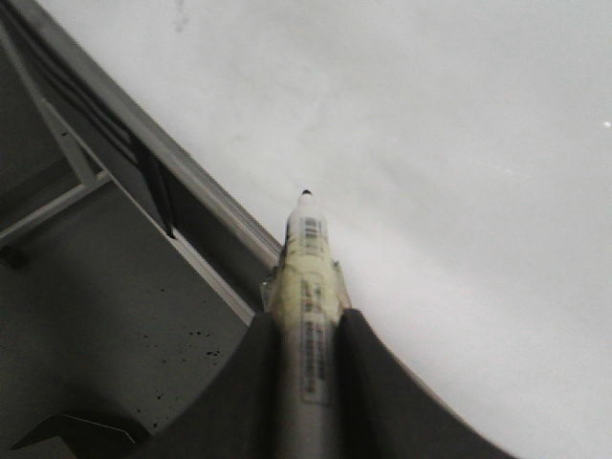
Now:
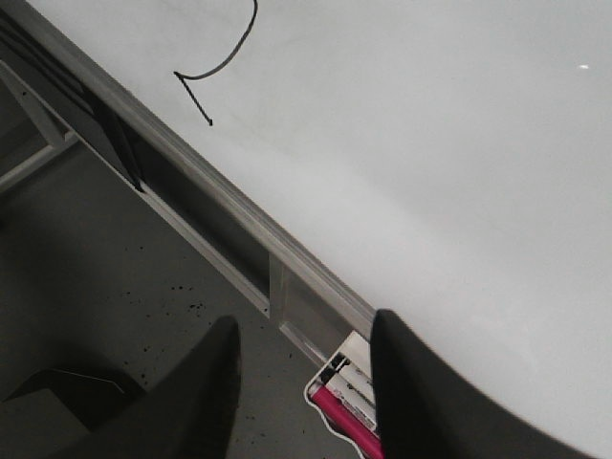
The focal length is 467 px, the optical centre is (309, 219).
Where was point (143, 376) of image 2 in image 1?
[155, 425]
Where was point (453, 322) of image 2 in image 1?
[531, 423]
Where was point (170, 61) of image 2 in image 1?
[236, 129]
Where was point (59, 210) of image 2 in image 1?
[84, 248]
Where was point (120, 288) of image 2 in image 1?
[137, 331]
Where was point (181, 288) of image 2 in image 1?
[199, 334]
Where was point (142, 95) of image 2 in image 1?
[202, 157]
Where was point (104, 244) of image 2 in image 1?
[126, 284]
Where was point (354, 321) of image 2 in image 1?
hidden
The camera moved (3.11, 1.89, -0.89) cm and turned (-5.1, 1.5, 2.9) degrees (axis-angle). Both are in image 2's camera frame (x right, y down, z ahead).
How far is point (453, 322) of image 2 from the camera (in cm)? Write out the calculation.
Same point in image 1: (531, 423)
Lens distortion: small
With the camera's turn undone = (531, 423) rotated by (5.1, -1.5, -2.9) degrees = (518, 363)
Disparity in x = 518 − 453 = 65 px
Pixels from centre = 518 − 309 = 209 px
Depth = (focal length × move right − pixels from centre × move ahead) ÷ disparity = (467 × 3.11 − 209 × (-0.89)) ÷ 65 = (1452.37 − (-186.01)) ÷ 65 = 1638.38 ÷ 65 = 25.2 cm
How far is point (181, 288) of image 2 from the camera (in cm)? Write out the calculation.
Same point in image 1: (199, 334)
Lens distortion: small
With the camera's turn undone = (199, 334) rotated by (5.1, -1.5, -2.9) degrees = (193, 297)
Disparity in x = 193 − 181 = 12 px
Pixels from centre = 193 − 309 = -116 px
Depth = (focal length × move right − pixels from centre × move ahead) ÷ disparity = (467 × 3.11 − (-116) × (-0.89)) ÷ 12 = (1452.37 − 103.24) ÷ 12 = 1349.13 ÷ 12 = 112.4 cm
